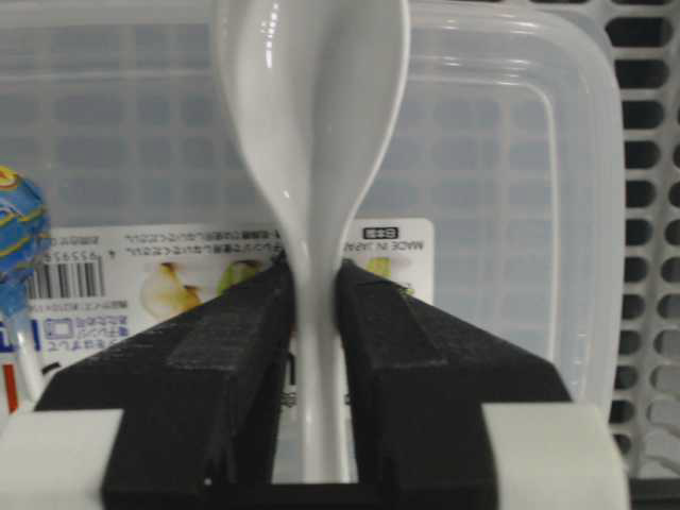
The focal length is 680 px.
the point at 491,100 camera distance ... 163 mm.
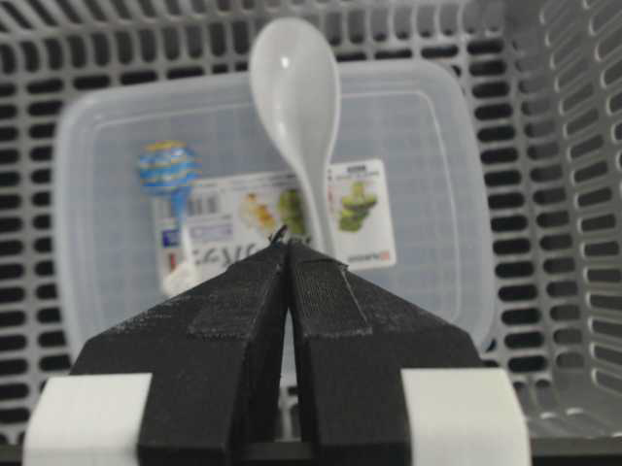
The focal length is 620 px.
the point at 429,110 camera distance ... 313 mm.
